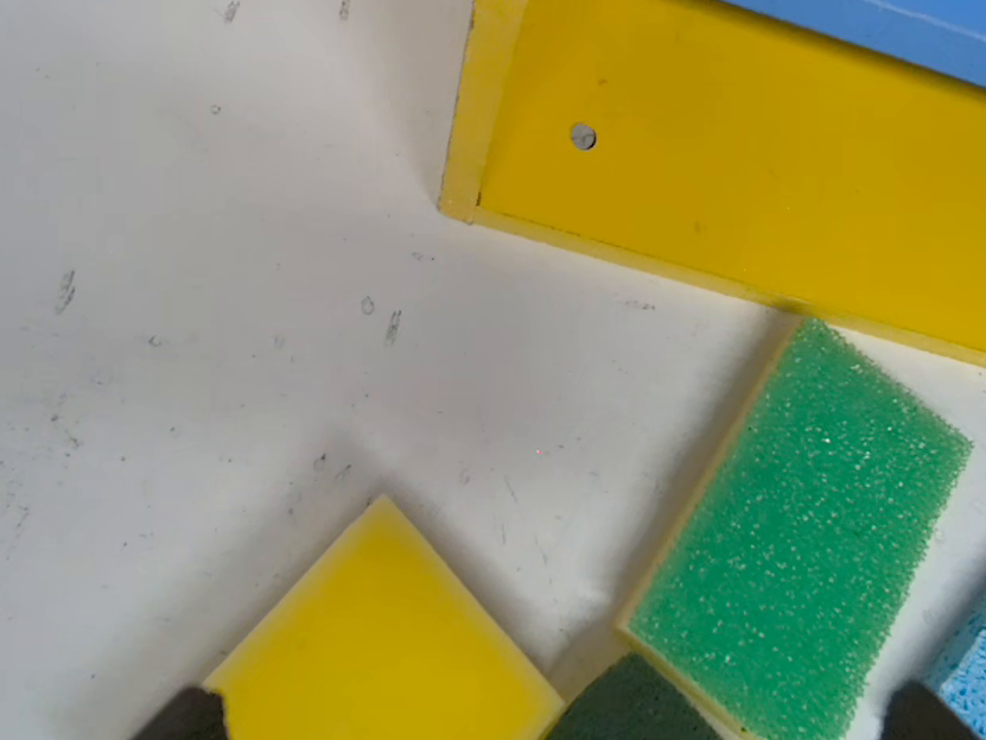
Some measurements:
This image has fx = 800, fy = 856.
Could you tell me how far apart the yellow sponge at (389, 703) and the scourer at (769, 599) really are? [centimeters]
11.1 cm.
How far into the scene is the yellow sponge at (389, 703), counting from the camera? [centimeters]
19.9 cm.
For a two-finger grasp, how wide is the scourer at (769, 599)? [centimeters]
6.9 cm.
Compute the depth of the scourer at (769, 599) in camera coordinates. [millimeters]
236 mm.
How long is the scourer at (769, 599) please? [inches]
4.5 in.
